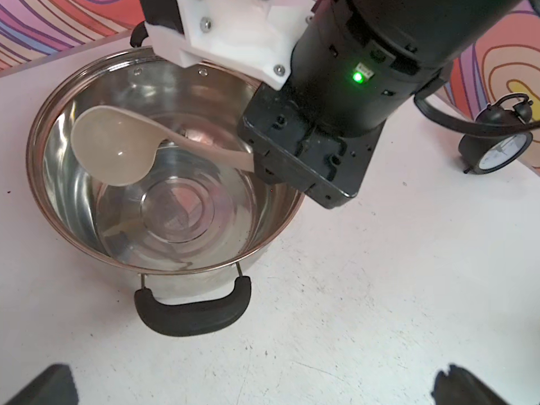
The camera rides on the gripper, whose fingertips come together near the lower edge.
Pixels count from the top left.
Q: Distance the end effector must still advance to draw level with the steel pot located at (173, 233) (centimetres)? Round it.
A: 29
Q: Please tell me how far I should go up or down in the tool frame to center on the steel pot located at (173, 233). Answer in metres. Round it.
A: 0.16 down
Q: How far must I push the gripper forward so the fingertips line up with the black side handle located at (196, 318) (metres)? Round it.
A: 0.13
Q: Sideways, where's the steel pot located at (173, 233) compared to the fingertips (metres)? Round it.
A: 0.09 to the left
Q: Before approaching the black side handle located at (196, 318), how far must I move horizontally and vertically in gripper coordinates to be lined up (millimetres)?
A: 42 to the left, then 114 down
